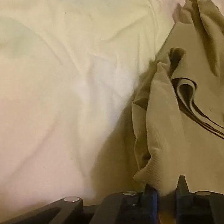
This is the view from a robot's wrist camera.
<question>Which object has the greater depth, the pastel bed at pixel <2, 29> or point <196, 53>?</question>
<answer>point <196, 53></answer>
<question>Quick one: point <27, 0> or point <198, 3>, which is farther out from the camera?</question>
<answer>point <198, 3></answer>
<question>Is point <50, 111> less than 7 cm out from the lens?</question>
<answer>no</answer>
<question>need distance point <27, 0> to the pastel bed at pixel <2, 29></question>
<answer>4.5 cm</answer>
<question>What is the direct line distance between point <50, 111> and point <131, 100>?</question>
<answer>8.4 cm</answer>
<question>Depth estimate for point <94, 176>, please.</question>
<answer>18.1 cm</answer>
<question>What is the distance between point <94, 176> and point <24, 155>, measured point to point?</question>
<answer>5.1 cm</answer>
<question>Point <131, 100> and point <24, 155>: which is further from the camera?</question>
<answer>point <131, 100></answer>
